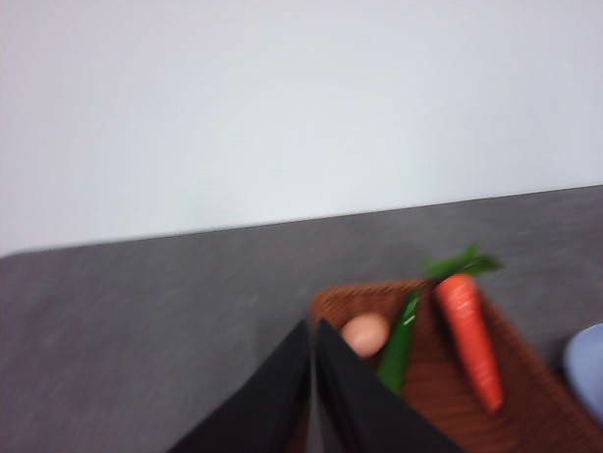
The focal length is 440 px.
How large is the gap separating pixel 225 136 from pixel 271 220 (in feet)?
0.570

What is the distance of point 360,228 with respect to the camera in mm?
781

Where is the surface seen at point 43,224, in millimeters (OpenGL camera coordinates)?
(-407, 3, -721)

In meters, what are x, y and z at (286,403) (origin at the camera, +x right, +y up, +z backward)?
(-0.003, -0.033, -0.083)

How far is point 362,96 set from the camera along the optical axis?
2.398 feet

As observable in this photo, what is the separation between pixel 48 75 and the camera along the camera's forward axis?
0.635 metres

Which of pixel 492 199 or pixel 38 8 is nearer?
pixel 38 8

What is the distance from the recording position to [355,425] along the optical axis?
73mm

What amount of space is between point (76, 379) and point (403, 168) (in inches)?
23.52

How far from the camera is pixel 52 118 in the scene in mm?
658

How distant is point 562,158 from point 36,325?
93.8 cm

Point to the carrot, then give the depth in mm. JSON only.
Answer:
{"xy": [470, 337], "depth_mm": 459}

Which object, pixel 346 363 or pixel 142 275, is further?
pixel 142 275

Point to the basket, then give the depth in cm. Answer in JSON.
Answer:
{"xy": [522, 421], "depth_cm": 40.2}

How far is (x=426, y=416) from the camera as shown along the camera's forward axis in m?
0.428

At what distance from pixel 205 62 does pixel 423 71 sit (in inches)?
13.77

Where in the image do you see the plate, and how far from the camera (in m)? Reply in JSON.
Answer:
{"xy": [596, 372], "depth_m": 0.469}

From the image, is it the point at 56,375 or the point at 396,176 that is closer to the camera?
the point at 56,375

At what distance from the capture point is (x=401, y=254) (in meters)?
0.705

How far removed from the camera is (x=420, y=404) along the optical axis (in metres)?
0.440
